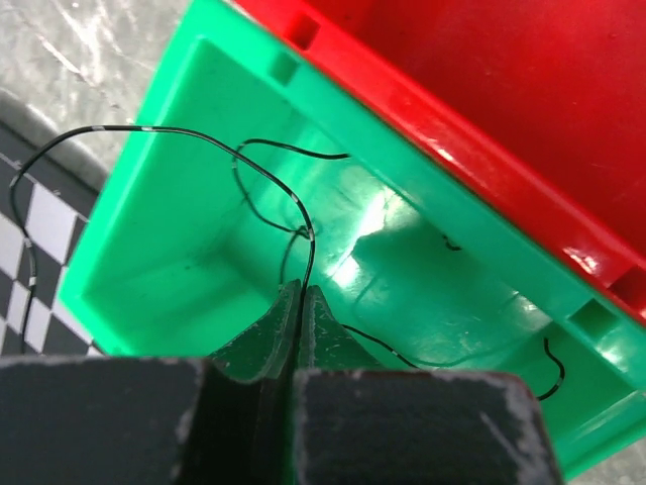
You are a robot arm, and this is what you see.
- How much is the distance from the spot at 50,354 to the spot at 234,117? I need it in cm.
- roughly 22 cm
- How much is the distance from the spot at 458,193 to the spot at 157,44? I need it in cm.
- roughly 19 cm
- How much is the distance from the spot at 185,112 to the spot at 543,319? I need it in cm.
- roughly 15 cm
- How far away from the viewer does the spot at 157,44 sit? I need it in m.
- roughly 0.20 m
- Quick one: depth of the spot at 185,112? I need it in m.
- roughly 0.11 m
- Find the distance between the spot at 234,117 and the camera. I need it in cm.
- roughly 13 cm
